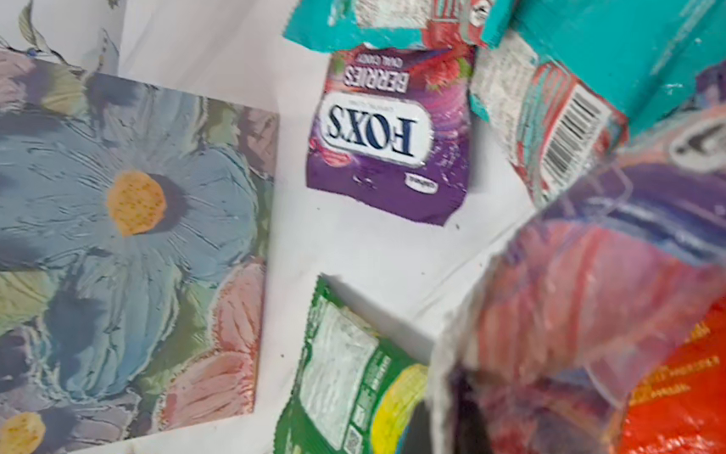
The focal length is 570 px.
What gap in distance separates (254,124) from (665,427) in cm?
33.3

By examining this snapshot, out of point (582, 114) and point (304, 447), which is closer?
point (582, 114)

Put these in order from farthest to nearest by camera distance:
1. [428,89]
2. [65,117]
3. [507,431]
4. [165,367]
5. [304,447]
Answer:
[165,367], [304,447], [65,117], [428,89], [507,431]

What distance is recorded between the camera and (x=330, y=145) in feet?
1.205

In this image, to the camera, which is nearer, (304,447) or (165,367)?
(304,447)

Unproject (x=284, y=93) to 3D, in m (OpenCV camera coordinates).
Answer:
(-0.062, -0.103, 0.462)

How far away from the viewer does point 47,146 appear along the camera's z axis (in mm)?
336

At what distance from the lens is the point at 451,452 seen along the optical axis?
85 millimetres

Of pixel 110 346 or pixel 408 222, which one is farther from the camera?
pixel 110 346

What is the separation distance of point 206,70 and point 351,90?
28.2 cm

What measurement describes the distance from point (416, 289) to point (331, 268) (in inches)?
3.16

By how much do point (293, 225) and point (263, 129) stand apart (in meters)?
0.074

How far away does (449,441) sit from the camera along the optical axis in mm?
87

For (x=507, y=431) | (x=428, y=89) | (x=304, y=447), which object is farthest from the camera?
(x=304, y=447)

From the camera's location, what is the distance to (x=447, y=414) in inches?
3.63

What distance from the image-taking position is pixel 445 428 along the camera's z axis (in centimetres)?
9.0

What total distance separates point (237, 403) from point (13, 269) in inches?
7.12

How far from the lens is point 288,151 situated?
0.451 m

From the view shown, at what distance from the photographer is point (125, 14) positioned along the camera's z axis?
773mm

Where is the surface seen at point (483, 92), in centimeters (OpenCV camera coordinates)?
(5.8, -6.1, 26.5)

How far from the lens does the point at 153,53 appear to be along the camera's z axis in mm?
688

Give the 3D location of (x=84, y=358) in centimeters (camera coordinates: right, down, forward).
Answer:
(-15.4, 6.4, 36.8)

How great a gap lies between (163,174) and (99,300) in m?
0.076
